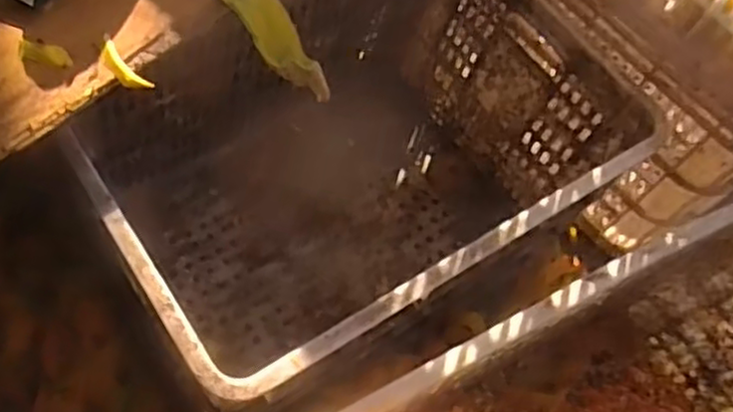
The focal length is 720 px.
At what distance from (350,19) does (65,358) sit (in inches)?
22.10

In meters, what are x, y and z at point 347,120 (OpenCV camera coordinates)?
(-0.029, -0.114, 0.971)

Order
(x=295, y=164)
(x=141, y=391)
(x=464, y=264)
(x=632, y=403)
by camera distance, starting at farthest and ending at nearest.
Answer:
(x=295, y=164)
(x=632, y=403)
(x=141, y=391)
(x=464, y=264)

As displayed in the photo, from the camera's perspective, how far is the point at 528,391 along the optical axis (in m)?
0.832

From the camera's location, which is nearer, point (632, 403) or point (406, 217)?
point (632, 403)

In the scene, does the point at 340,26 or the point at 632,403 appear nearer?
the point at 632,403

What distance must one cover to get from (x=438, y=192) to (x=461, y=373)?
0.407 metres

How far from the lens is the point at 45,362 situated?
2.459 ft

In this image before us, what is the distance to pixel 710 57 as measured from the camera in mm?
725

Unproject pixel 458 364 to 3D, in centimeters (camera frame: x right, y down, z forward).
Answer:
(6.9, 12.3, 56.8)

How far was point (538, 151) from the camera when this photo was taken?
34.98 inches

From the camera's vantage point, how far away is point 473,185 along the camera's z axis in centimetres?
95.8

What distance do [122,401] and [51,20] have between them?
1.320 ft

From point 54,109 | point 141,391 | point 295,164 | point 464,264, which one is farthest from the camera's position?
point 295,164

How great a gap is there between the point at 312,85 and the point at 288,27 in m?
0.055

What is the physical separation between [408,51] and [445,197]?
20.7 cm

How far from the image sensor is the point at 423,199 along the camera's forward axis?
94.4 cm

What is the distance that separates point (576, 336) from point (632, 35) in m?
0.342

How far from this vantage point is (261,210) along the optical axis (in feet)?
2.915

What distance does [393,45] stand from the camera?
988 mm

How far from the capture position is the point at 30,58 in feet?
1.763

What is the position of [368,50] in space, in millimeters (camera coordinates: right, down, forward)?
(0, -210, 985)

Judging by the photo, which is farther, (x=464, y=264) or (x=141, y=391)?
(x=141, y=391)
